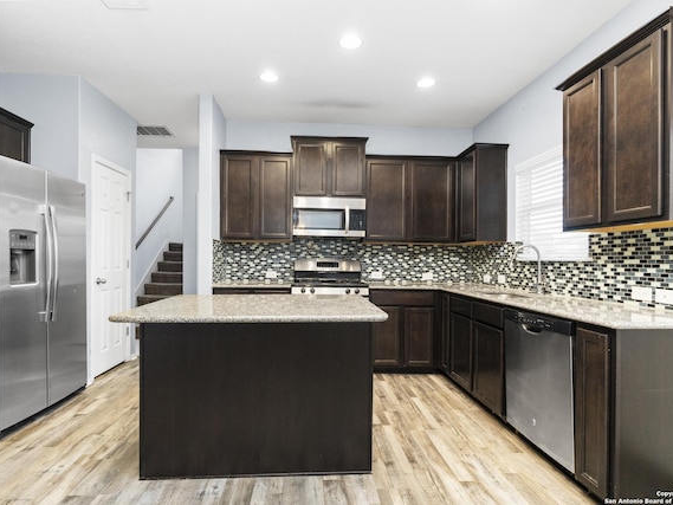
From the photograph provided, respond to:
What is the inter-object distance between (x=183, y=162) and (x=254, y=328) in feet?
17.2

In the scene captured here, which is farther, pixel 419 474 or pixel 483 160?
pixel 483 160

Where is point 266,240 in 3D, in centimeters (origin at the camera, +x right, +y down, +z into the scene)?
(-79, -13, 468)

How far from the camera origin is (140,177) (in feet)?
24.8

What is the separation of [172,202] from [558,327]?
7268mm

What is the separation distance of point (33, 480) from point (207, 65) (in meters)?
3.16

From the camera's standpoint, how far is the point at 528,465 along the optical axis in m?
2.44

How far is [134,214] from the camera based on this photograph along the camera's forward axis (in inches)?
193

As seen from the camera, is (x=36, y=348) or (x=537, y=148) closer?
(x=36, y=348)

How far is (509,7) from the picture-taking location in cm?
269

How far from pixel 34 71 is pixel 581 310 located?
4.67m

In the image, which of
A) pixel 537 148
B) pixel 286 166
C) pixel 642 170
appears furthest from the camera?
pixel 286 166

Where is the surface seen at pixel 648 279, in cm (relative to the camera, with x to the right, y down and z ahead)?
(187, 16, 253)

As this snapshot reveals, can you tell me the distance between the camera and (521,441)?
277 cm

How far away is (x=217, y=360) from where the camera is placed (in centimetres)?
223

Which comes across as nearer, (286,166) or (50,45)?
(50,45)

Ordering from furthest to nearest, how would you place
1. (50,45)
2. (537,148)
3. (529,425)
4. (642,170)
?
(537,148) → (50,45) → (529,425) → (642,170)

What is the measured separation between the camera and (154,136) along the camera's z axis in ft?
18.8

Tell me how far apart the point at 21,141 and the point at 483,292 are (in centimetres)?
421

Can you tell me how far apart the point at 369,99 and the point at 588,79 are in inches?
86.7

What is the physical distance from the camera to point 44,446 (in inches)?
102

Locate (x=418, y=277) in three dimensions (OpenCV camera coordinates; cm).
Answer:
(101, 31, 514)

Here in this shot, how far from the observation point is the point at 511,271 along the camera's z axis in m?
4.16
